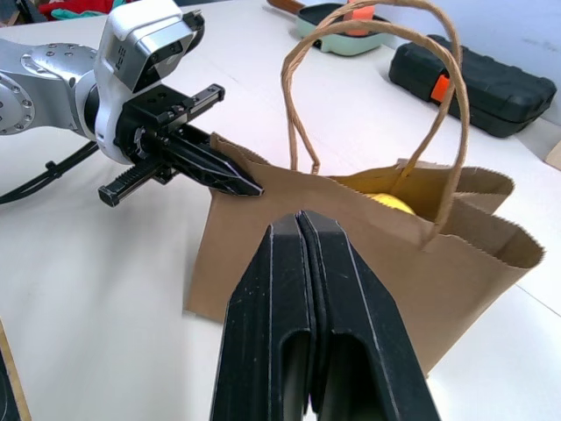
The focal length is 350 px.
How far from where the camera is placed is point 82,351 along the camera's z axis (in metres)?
0.24

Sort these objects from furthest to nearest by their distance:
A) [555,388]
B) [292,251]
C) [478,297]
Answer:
[555,388], [478,297], [292,251]

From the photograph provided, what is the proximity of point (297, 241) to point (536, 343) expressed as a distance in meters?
0.31

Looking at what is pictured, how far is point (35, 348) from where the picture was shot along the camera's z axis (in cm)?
24.0

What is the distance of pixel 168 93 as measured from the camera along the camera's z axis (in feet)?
0.79

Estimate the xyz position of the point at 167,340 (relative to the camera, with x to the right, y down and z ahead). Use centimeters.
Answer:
(-7.8, 9.6, 25.1)

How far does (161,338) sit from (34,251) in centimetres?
14.1

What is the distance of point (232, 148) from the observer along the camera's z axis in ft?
0.71

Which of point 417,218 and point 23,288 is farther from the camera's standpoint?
point 23,288

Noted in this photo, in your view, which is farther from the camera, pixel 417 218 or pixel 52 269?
pixel 52 269

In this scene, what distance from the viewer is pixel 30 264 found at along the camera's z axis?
0.933 ft

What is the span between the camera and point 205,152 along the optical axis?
22.2 cm

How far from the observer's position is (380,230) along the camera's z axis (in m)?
0.19

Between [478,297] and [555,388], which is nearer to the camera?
[478,297]

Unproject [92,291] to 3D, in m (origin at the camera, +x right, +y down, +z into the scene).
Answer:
(-0.145, 0.065, 0.274)

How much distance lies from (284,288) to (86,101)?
24.6cm

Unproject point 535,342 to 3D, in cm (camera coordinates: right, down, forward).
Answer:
(21.4, 11.0, 28.1)

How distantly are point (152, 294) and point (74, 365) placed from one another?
0.227ft

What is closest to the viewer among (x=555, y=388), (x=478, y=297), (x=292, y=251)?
(x=292, y=251)

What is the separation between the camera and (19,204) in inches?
12.66

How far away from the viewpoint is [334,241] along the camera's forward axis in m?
0.07

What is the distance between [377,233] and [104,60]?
18.8cm

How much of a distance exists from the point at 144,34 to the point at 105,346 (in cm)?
20.8
